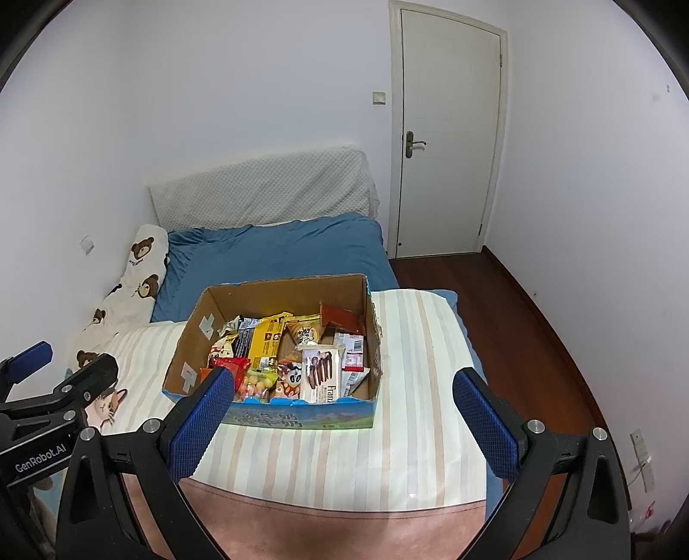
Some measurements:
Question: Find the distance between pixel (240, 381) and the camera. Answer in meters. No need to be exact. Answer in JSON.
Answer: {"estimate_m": 0.4}

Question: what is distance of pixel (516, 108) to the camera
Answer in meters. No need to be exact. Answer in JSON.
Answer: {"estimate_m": 1.3}

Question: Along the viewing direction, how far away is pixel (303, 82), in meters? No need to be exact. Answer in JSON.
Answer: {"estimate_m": 1.3}

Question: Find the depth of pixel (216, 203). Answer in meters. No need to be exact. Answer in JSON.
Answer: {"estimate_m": 1.6}

